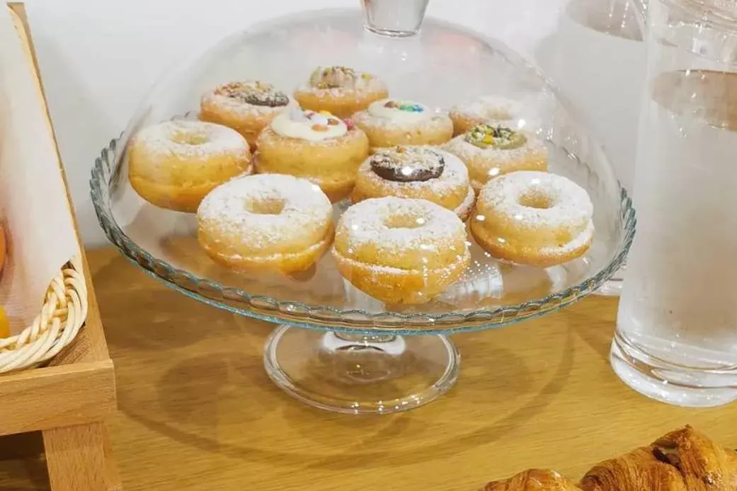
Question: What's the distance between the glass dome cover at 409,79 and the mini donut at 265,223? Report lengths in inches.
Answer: My estimate is 7 in.

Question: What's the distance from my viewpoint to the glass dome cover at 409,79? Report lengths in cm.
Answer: I'd estimate 93 cm.

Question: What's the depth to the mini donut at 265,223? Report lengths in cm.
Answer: Approximately 80 cm.

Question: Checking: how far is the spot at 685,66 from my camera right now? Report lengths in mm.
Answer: 868 mm from the camera.

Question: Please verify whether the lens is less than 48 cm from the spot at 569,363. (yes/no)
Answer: no

